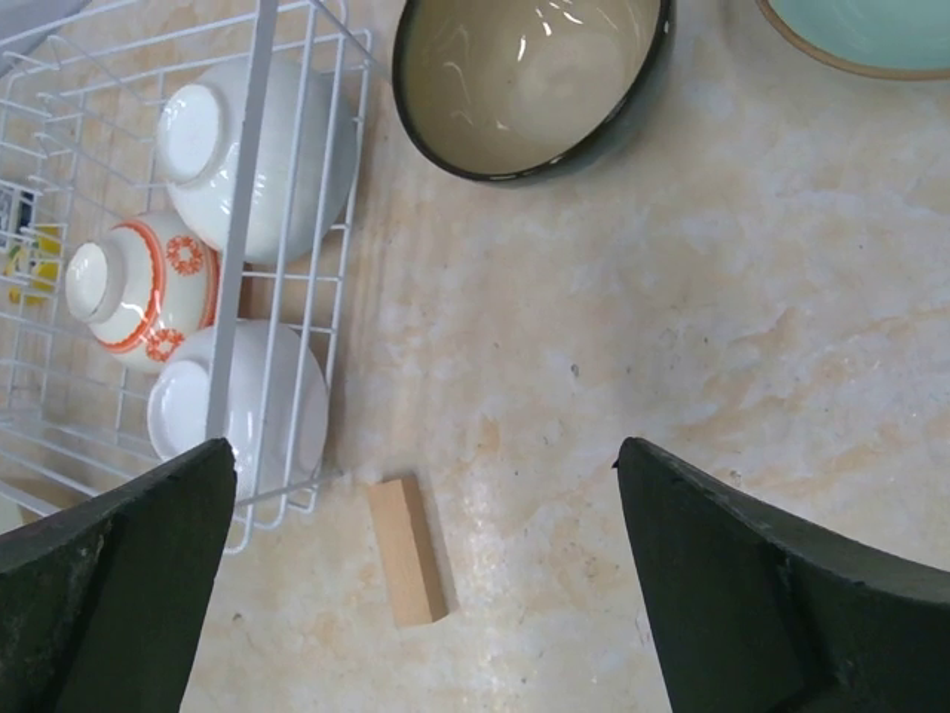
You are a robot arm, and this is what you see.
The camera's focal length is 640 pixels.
**Question:** Would the gripper have to move left or right to meet the wooden block at [401, 526]? Reply in plain English.
**Answer:** To line up with the wooden block at [401, 526], the gripper must shift left.

**Question:** What lateral correction lines the TCP up with the teal bowl at [912, 40]? Reply in plain English.
**Answer:** Laterally, the teal bowl at [912, 40] lies away from the gripper tips by 17.7 cm to the right.

**Question:** Tell me how much farther the gripper must advance to line up with the wooden block at [401, 526]. Reply in plain English.
**Answer:** Only counting the approach direction, the wooden block at [401, 526] is forward of the fingertip plane by 7.2 cm.

**Question:** How far from the camera would you say the teal bowl at [912, 40] is? Reply in plain English.
**Answer:** In camera coordinates, the teal bowl at [912, 40] has a depth of 23.3 cm.

